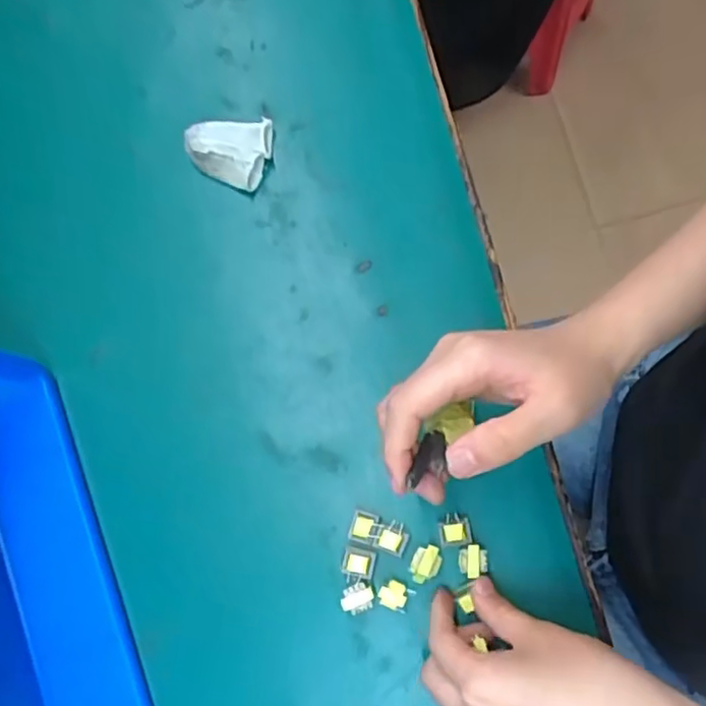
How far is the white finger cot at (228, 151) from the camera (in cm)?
44.5
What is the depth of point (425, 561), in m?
0.397
